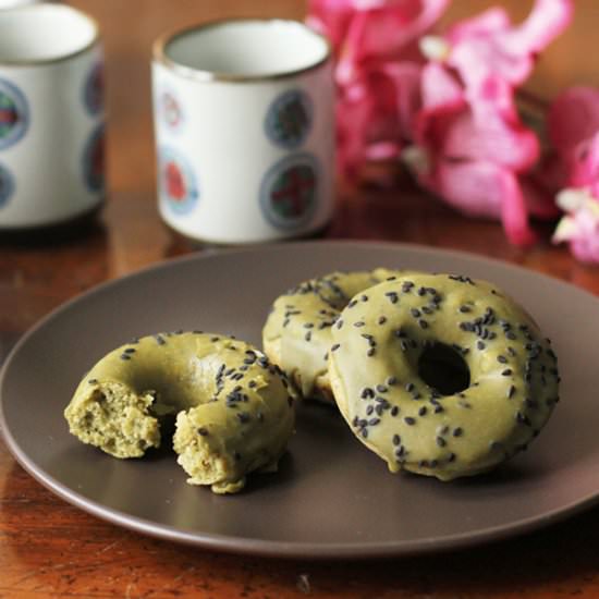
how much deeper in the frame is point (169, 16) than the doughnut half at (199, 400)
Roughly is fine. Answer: 37 centimeters
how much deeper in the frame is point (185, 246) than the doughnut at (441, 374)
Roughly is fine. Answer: 16 centimeters
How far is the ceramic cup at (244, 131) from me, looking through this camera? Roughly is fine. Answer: 81 centimeters
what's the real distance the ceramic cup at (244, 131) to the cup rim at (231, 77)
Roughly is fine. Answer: 2 centimeters
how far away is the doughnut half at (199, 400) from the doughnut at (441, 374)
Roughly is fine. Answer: 8 centimeters
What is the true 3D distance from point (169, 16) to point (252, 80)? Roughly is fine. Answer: 27 centimeters
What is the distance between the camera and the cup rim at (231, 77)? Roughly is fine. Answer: 80 centimeters
